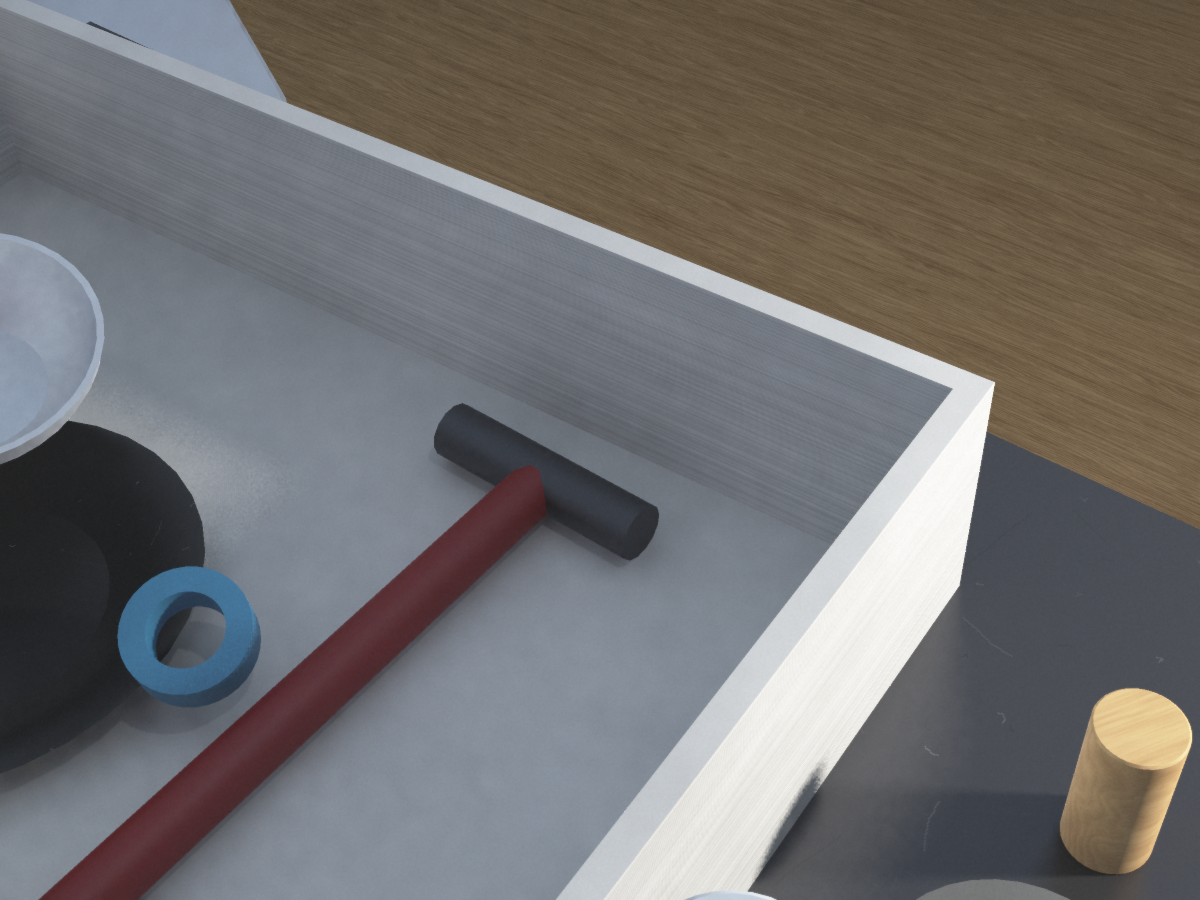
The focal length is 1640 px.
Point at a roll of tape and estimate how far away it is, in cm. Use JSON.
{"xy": [168, 603], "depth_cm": 66.3}
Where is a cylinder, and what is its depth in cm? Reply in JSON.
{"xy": [1124, 780], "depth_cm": 56.7}
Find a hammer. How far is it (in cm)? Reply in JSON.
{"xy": [366, 644], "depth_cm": 66.7}
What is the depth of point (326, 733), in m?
0.67
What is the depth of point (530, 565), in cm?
72.4
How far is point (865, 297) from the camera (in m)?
2.26
